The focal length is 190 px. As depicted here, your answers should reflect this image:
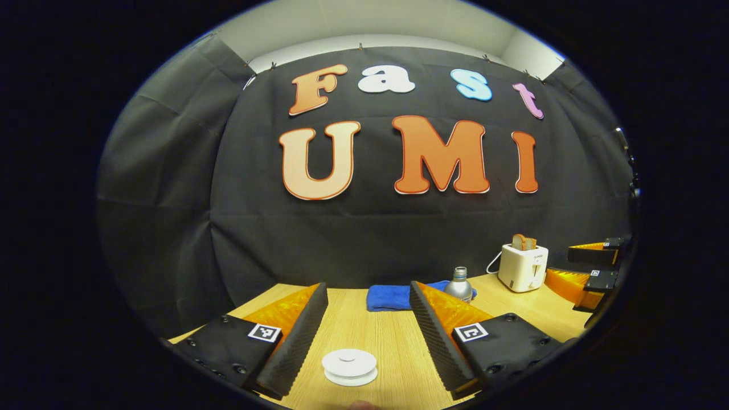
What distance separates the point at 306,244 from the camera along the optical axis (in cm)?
62.6

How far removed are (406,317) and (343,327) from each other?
17.7cm

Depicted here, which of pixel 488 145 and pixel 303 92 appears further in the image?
pixel 303 92

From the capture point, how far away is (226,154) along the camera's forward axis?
57.7 centimetres

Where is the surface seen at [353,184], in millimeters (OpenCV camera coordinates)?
(-39, -93, 609)

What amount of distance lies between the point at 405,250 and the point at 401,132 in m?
0.467

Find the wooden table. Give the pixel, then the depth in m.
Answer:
(365, 336), 0.334 m

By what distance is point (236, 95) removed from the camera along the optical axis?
58.2 cm

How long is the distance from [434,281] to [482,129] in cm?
69.8

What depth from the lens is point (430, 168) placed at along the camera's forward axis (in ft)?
1.866

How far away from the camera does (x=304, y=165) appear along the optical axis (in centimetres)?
61.1

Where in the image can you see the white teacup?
[349, 366]

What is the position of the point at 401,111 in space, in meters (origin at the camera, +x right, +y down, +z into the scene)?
(0.136, -0.416, 0.584)

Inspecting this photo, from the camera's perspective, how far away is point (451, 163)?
0.558 meters

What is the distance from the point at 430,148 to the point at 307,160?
438 mm

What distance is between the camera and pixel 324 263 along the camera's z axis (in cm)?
63.4

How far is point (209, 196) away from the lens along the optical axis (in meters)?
0.541
